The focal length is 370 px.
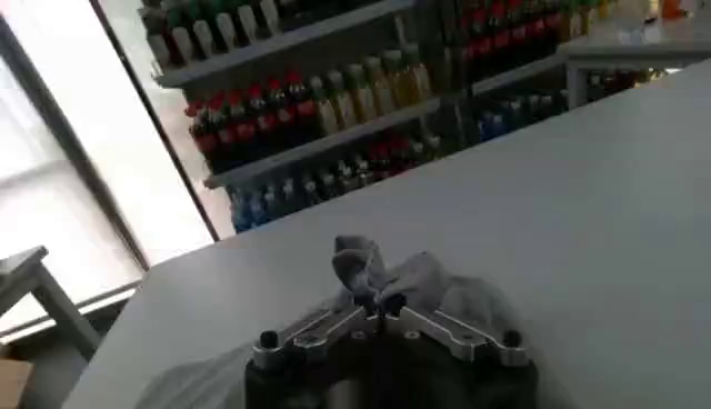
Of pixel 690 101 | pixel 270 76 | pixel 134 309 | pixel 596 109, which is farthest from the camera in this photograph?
pixel 270 76

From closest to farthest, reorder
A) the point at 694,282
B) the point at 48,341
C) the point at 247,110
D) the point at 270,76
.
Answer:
the point at 694,282 → the point at 247,110 → the point at 270,76 → the point at 48,341

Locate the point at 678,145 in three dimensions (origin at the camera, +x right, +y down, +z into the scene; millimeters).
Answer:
(386, -77, 437)

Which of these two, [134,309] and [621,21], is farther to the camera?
[621,21]

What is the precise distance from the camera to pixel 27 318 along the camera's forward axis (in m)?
2.10

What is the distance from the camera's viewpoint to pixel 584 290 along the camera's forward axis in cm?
28.4

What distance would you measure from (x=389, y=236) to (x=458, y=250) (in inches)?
3.67

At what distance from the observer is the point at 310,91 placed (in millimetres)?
1279

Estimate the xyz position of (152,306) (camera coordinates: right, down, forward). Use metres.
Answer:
(-0.260, 0.123, 0.463)

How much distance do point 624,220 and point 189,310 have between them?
1.551 ft

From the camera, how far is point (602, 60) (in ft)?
3.52

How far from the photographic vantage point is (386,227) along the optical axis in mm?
468

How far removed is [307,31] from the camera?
1187 millimetres

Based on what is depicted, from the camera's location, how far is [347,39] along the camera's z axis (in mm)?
1538

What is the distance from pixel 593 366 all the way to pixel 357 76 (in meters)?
1.20

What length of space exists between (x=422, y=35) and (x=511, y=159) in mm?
903

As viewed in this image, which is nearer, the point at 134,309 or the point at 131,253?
the point at 134,309

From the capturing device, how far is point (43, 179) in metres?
1.80

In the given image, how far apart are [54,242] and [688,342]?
8.130 feet

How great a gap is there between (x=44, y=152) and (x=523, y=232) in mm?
2194

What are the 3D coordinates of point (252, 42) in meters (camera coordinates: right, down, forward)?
(-0.339, -0.543, 1.191)

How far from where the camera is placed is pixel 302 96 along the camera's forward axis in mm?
1259

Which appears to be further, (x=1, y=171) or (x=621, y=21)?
(x=1, y=171)
